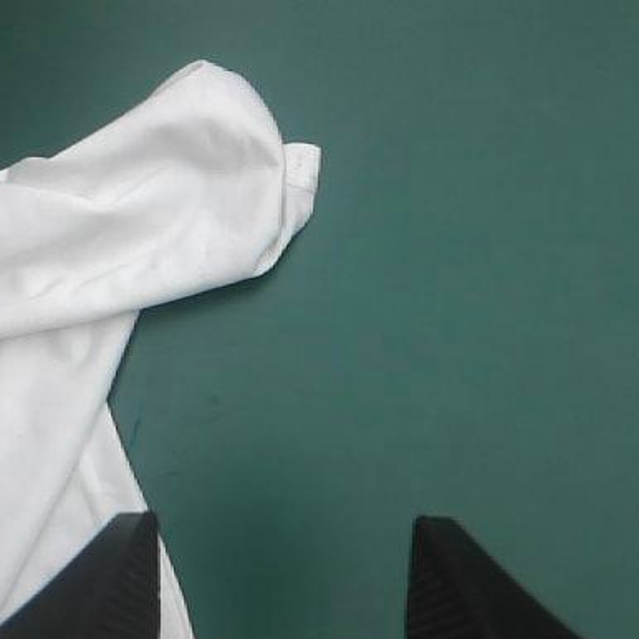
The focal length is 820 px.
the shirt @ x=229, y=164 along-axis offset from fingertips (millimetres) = 280
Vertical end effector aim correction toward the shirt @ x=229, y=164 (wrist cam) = up
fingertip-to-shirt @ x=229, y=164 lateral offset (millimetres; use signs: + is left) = 24
